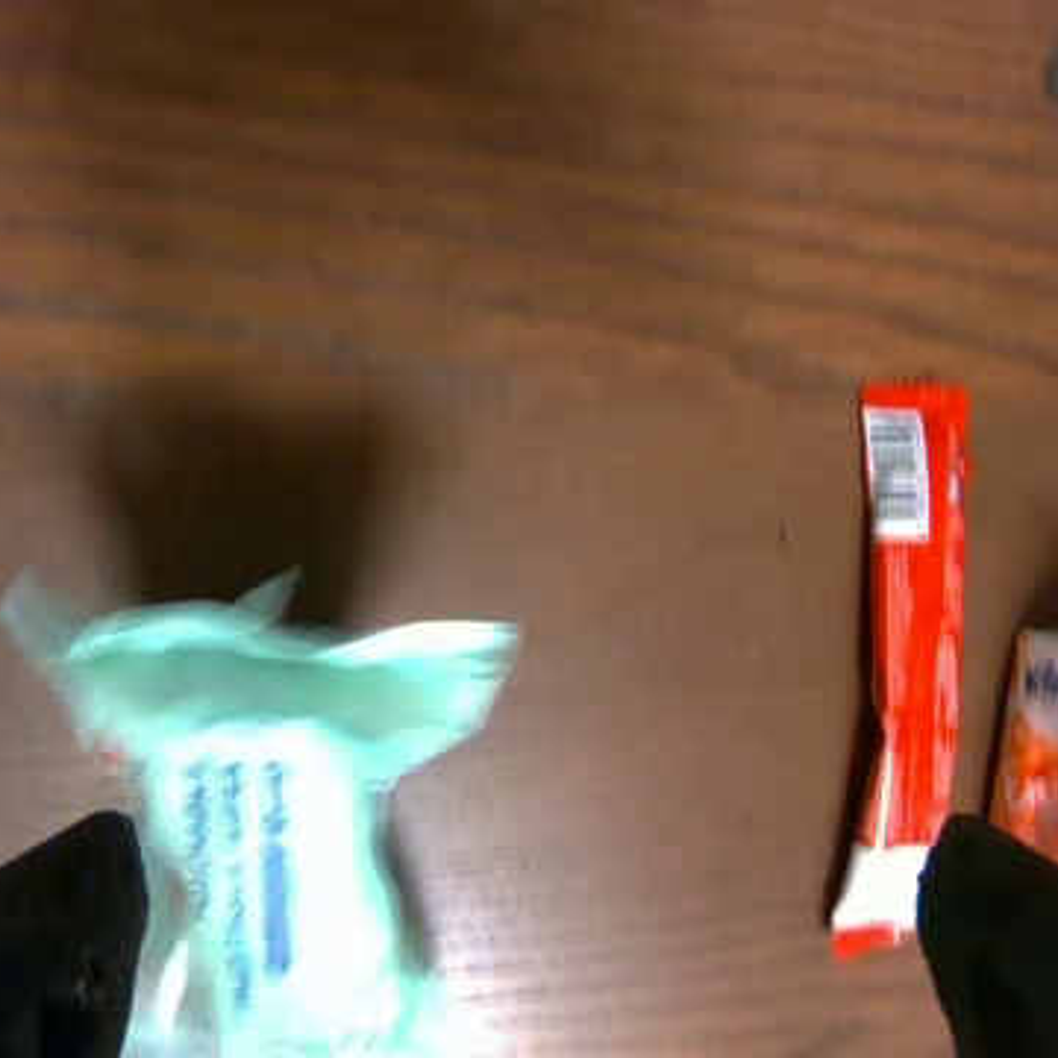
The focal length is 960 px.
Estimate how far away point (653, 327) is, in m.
0.230
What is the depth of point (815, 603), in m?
0.251
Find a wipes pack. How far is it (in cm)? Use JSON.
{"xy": [265, 721], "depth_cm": 13.5}
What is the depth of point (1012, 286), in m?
0.254
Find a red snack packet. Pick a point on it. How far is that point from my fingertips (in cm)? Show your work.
Where the fingertips would meet: at (514, 868), depth ≈ 9.5 cm
Red snack packet: at (912, 412), depth ≈ 25.0 cm
Ahead = object depth - fingertip depth = 25.0 - 9.5 = 15.5 cm
Right of the fingertips ≈ 10.3 cm
Down from the fingertips ≈ -6.5 cm
Total distance = √(ahead² + right² + down²) = √(15.5² + 10.3² + (-6.5)²) = 19.7 cm
